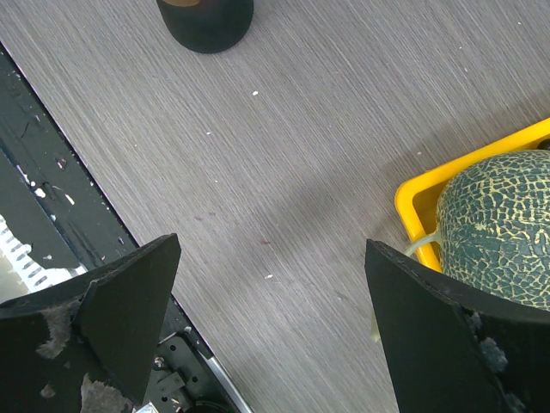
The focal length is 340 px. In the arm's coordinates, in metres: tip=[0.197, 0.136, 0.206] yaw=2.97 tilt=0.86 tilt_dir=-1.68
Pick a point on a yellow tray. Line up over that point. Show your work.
Yellow tray: at (418, 187)
Where the gripper would land: (285, 221)
Gap right in the image ~ 0.111 m
Gap up in the image ~ 0.033 m
Image right, in the arm's axes = (cos(yaw), sin(yaw)) = (cos(2.97), sin(2.97)) = (-0.985, 0.171)
Image up, in the arm's axes = (-sin(yaw), cos(yaw)) = (-0.171, -0.985)
Move = gap right * image right + gap up * image up = 0.111 * (-0.985, 0.171) + 0.033 * (-0.171, -0.985) = (-0.115, -0.014) m
Target = tip + move = (0.197, 0.136) + (-0.115, -0.014) = (0.082, 0.122) m
Length of the move = sqrt((-0.115)**2 + (-0.014)**2) = 0.116 m
Lined up before the move (within 0.02 m)? 0.116 >= 0.02, so no
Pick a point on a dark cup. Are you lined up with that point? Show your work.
Dark cup: at (207, 26)
Where the gripper would land: (285, 221)
Gap right in the image ~ -0.067 m
Gap up in the image ~ 0.171 m
Image right, in the arm's axes = (cos(yaw), sin(yaw)) = (cos(2.97), sin(2.97)) = (-0.985, 0.171)
Image up, in the arm's axes = (-sin(yaw), cos(yaw)) = (-0.171, -0.985)
Move = gap right * image right + gap up * image up = -0.067 * (-0.985, 0.171) + 0.171 * (-0.171, -0.985) = (0.037, -0.180) m
Target = tip + move = (0.197, 0.136) + (0.037, -0.180) = (0.234, -0.044) m
Length of the move = sqrt(0.037**2 + (-0.180)**2) = 0.184 m
Lined up (within 0.02 m)? 0.184 >= 0.02, so no
